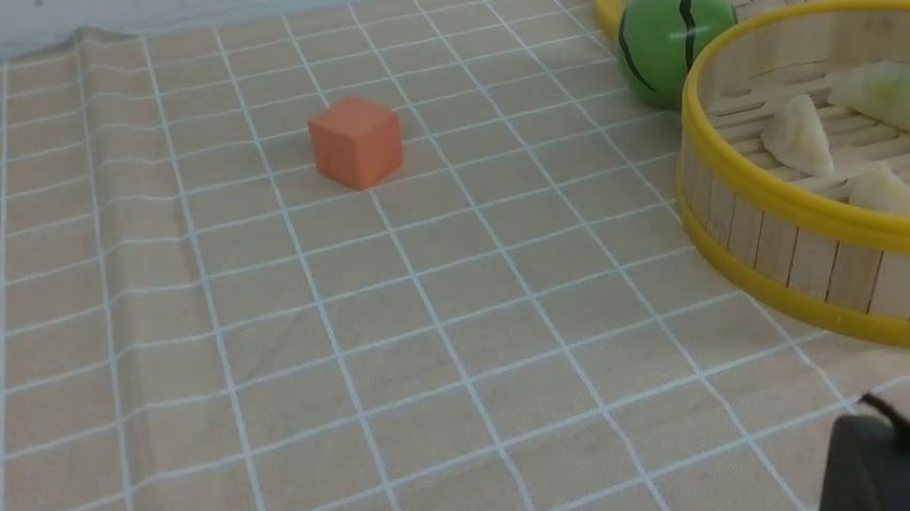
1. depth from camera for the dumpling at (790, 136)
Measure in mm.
Approximately 504 mm
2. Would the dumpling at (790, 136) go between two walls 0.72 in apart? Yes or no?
No
